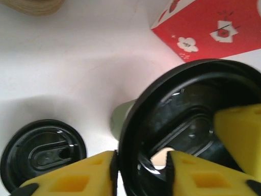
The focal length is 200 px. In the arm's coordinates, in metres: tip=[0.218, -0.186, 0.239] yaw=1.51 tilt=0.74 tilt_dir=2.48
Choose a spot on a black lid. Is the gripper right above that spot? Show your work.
Black lid: at (194, 127)
Spot straight below the gripper: (142, 160)
Gap right in the picture ≈ 0.037 m
Gap up in the picture ≈ 0.013 m
Picture right, in the arm's axes = (cos(yaw), sin(yaw)) = (cos(1.51), sin(1.51)) = (0.061, 0.998)
Picture up, in the arm's axes = (-sin(yaw), cos(yaw)) = (-0.998, 0.061)
Move = gap right · picture right + gap up · picture up = 0.037 · (0.061, 0.998) + 0.013 · (-0.998, 0.061) = (-0.011, 0.038) m
New position = tip + move = (0.218, -0.186) + (-0.011, 0.038) = (0.207, -0.148) m
Length of the move = √((-0.011)² + 0.038²) = 0.040 m
Lined up (within 0.02 m)? 0.040 ≥ 0.02, so no
